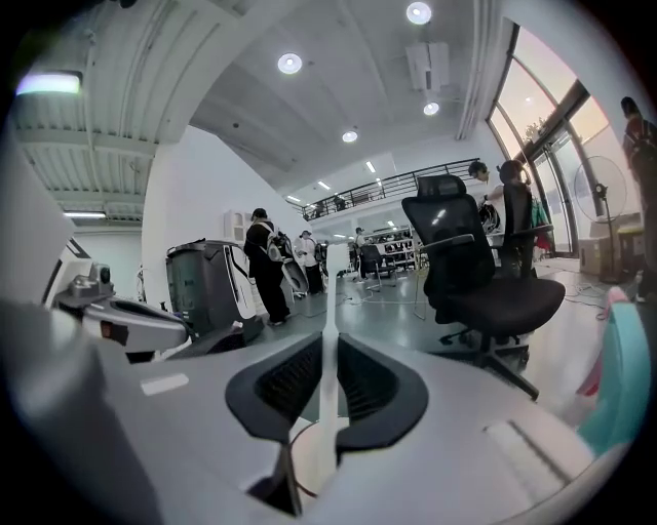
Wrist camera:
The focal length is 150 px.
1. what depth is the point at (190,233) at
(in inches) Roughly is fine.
About 70 inches
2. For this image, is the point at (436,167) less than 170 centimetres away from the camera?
No
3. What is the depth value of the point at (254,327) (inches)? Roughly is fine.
About 56 inches
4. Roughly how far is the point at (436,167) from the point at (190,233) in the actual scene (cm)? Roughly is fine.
About 673 centimetres
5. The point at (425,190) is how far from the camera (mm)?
About 776 millimetres
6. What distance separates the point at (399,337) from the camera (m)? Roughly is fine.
About 1.13 metres
